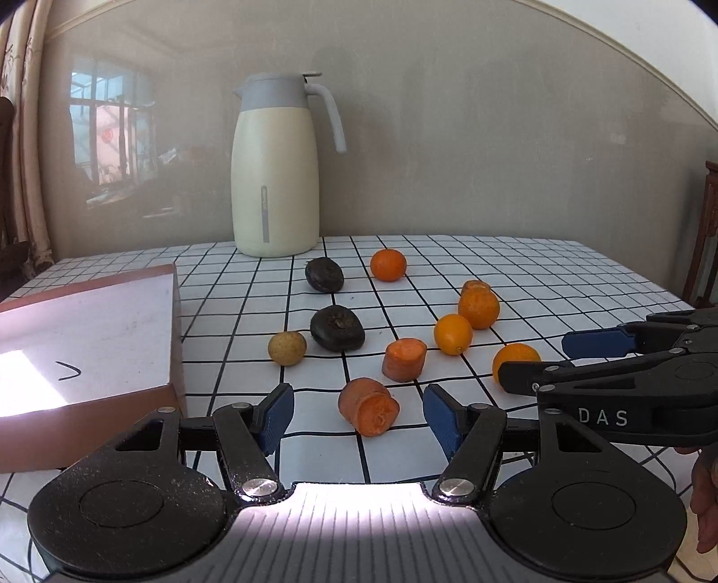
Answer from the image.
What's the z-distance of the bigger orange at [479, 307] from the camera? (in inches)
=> about 11 in
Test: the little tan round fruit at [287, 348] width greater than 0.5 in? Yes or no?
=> yes
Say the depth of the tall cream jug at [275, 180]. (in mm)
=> about 415 mm
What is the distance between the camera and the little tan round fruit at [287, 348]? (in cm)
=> about 23 cm
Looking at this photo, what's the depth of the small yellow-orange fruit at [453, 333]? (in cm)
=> about 25 cm
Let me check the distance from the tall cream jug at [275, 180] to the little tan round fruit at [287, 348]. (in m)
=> about 0.28 m
